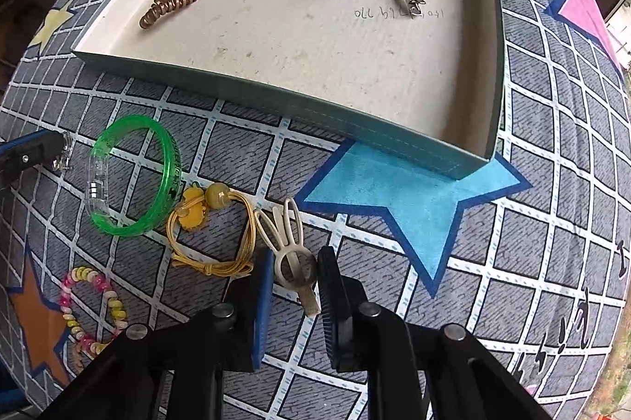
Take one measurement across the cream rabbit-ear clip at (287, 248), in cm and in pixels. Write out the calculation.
Physical span ≈ 5.3 cm
Edges: (273, 207), (311, 316)
Apparent span = √((311 − 273)² + (316 − 207)²) = 115 px
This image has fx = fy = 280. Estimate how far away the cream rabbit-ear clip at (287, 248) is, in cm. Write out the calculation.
Distance from the camera = focal length × physical span ÷ apparent span = 280 × 5.3 ÷ 115 = 12.9 cm
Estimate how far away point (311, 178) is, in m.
0.136
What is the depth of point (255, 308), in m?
0.079
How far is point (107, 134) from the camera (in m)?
0.153
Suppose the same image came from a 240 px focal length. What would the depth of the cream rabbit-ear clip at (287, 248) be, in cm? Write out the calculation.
Distance from the camera = focal length × physical span ÷ apparent span = 240 × 5.3 ÷ 115 = 11.1 cm
